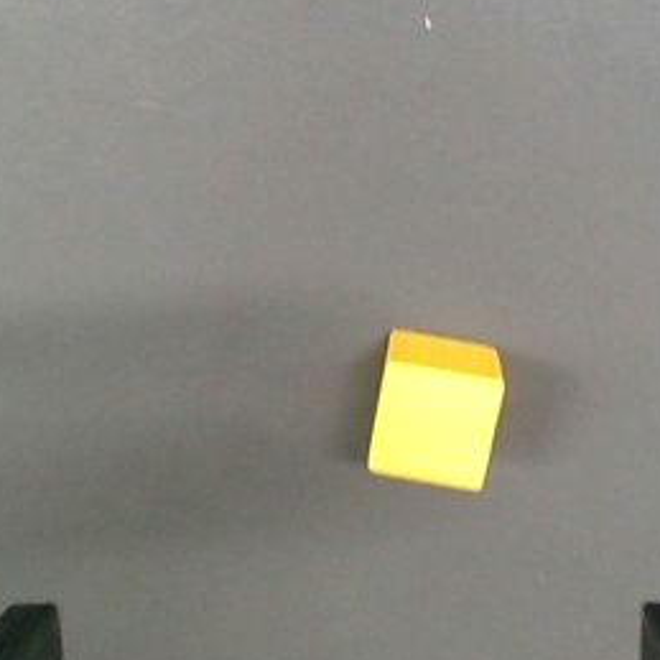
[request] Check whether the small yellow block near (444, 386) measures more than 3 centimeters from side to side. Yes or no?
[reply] yes
